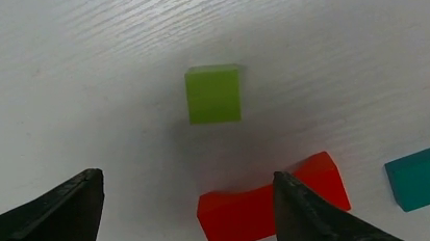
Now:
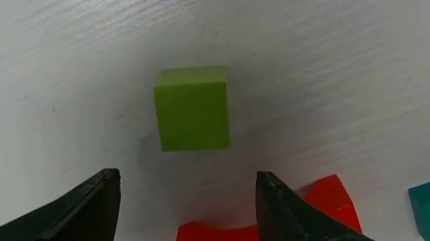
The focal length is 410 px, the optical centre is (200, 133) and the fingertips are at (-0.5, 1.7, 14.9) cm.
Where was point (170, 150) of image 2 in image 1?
[196, 123]
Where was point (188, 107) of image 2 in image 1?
[210, 90]
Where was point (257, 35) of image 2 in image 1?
[261, 40]
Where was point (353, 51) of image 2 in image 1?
[334, 52]
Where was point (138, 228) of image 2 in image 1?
[168, 194]
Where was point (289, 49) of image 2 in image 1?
[286, 51]
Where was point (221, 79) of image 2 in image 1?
[234, 70]
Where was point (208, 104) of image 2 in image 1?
[225, 90]
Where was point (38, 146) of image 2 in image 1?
[92, 128]
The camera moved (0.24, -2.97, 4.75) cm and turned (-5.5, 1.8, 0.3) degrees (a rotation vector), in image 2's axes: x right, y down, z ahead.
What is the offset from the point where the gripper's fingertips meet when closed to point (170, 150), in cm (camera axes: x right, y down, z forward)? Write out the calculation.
Match in image 1: (196, 123)
Lens distortion: small
With the camera's turn undone = (196, 123) rotated by (5.5, -1.8, -0.3) degrees = (183, 83)
Shift in y = 83 - 150 = -67 px
Pixels from centre = 83 - 133 = -50 px
Depth = (focal length * move down - pixels from centre * move ahead) / shift = (410 * (-2.97) - (-50) * 4.75) / (-67) = (-1217.7 - (-237.5)) / (-67) = -980.2 / (-67) = 14.6 cm
Right of the camera = (x - centre x) * depth / focal length = (170 - 200) * 14.6 / 410 = -1.1 cm
Down from the camera = (y - centre y) * depth / focal length = (150 - 133) * 14.6 / 410 = 0.6 cm
From the fingertips = (right, down, depth) - fingertips = (-1.1, 0.6, 14.6) - (-0.5, 1.7, 14.9) = (-0.6, -1.1, -0.3) cm
If I closed now, would that point be between the fingertips? maybe
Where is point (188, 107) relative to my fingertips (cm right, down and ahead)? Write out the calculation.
Match in image 1: (210, 90)
Lens distortion: small
With the camera's turn undone = (210, 90) rotated by (5.5, -1.8, -0.3) degrees = (197, 50)
Shift in y = 50 - 107 = -57 px
Pixels from centre = 50 - 133 = -83 px
Depth = (focal length * move down - pixels from centre * move ahead) / shift = (410 * (-2.97) - (-83) * 4.75) / (-57) = (-1217.7 - (-394.25)) / (-57) = -823.45 / (-57) = 14.4 cm
Right of the camera = (x - centre x) * depth / focal length = (188 - 200) * 14.4 / 410 = -0.4 cm
Down from the camera = (y - centre y) * depth / focal length = (107 - 133) * 14.4 / 410 = -0.9 cm
From the fingertips = (right, down, depth) - fingertips = (-0.4, -0.9, 14.4) - (-0.5, 1.7, 14.9) = (0.1, -2.6, -0.5) cm
If I closed now, would that point be between the fingertips? no
